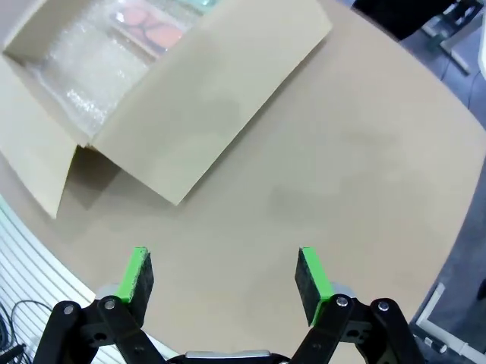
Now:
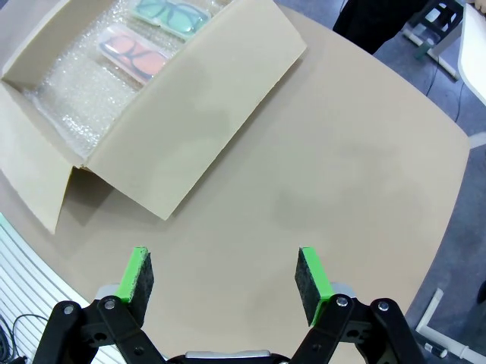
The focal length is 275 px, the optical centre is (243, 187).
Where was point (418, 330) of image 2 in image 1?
[418, 323]
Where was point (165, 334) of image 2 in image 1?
[173, 326]
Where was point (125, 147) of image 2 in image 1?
[137, 125]
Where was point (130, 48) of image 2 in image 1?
[142, 19]
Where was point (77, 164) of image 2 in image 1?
[81, 143]
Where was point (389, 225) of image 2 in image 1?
[409, 219]
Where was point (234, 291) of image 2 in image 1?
[248, 282]
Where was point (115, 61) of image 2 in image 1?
[126, 34]
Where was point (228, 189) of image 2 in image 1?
[245, 173]
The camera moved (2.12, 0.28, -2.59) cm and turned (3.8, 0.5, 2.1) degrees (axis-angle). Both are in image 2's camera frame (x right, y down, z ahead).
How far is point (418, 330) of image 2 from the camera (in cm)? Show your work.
Same point in image 1: (418, 323)
Lens distortion: too large to triangulate
Estimated depth ~ 114.6 cm
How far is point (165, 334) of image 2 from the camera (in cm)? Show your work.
Same point in image 1: (173, 326)
Lens distortion: too large to triangulate
Estimated depth ~ 35.3 cm
